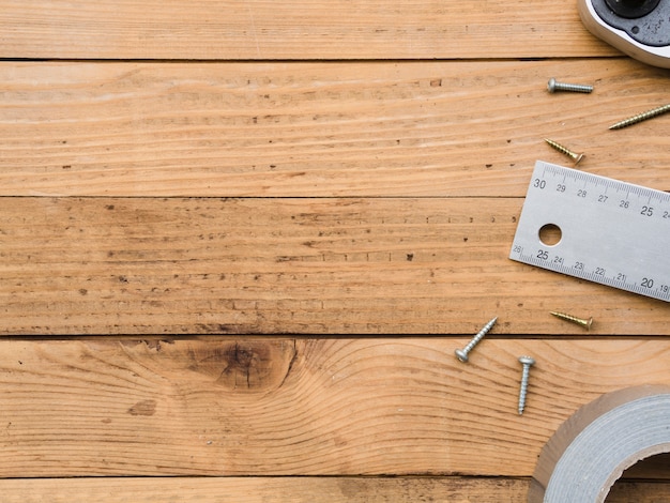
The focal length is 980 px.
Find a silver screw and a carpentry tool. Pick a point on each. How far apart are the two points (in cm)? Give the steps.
Silver screw: at (524, 380), depth ≈ 44.8 cm
Carpentry tool: at (595, 229), depth ≈ 44.5 cm
Offset in the image plane ≈ 7.5 cm
Depth offset = 44.8 − 44.5 = 0.3 cm
Total distance = √(offset in the image plane² + depth offset²) = √(7.5² + 0.3²) = 7.5 cm
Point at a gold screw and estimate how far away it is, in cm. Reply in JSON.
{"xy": [575, 319], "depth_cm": 44.6}
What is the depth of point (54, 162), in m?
0.450
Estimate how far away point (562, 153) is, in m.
0.449
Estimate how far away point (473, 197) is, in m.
0.450
